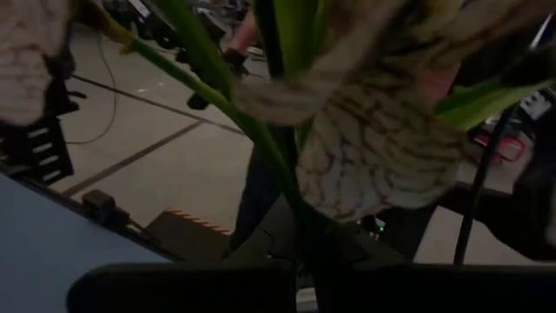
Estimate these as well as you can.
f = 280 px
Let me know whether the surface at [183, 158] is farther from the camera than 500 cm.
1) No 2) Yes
1
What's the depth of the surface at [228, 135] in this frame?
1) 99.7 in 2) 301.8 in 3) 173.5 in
1
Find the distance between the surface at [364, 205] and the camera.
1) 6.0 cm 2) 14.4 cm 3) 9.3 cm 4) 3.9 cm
1
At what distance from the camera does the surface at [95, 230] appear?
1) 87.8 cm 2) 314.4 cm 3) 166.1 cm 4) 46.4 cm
4
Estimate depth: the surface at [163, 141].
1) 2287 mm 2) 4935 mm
1
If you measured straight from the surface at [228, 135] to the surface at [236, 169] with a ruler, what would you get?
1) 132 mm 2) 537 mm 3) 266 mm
2
